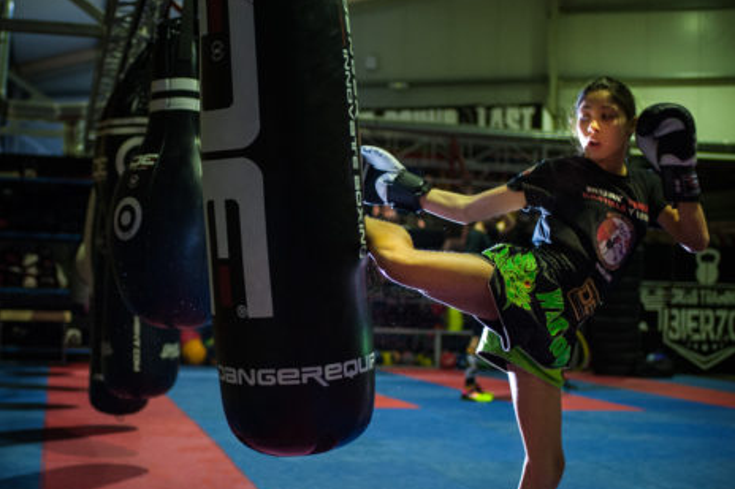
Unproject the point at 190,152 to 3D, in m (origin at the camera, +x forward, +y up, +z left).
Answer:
(3.36, 0.33, 0.63)

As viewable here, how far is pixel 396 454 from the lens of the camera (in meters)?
5.91

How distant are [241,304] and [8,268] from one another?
33.8ft

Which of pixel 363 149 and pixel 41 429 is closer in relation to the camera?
pixel 363 149

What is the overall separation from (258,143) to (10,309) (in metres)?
10.1

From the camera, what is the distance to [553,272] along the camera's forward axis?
2.65m

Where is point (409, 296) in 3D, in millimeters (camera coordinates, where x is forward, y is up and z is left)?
(13479, -738, -580)

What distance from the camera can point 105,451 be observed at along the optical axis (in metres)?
5.66

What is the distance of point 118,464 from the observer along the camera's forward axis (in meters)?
5.25

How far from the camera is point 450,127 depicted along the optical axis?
44.2 feet

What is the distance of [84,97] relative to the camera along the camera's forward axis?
20939 mm

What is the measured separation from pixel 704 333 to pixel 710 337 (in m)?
0.11

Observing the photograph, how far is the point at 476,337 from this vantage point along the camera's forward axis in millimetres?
10533

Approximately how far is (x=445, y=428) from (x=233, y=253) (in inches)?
219

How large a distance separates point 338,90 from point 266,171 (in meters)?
0.25

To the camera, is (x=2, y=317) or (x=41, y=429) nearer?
(x=41, y=429)

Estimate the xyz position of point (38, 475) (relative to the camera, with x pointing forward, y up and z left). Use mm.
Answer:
(4834, -1215, 1723)

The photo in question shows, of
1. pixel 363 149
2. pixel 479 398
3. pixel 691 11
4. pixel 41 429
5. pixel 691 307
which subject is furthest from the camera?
pixel 691 11

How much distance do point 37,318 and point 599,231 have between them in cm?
964

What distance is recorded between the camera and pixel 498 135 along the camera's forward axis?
13559mm

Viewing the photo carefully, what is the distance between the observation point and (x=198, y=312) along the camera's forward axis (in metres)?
3.25

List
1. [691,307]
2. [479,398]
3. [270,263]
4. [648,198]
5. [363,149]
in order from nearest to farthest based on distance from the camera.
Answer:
[270,263] < [363,149] < [648,198] < [479,398] < [691,307]

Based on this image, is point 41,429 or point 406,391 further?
point 406,391
